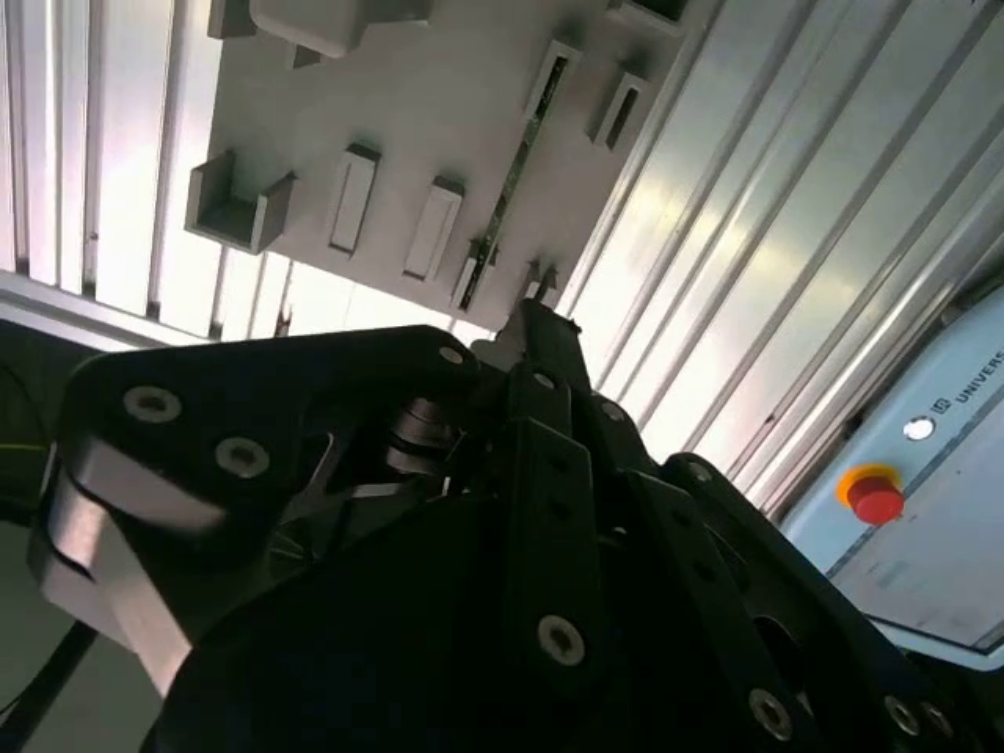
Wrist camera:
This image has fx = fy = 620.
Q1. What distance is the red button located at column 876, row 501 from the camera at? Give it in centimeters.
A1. 37.1

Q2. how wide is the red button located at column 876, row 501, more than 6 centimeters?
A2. No

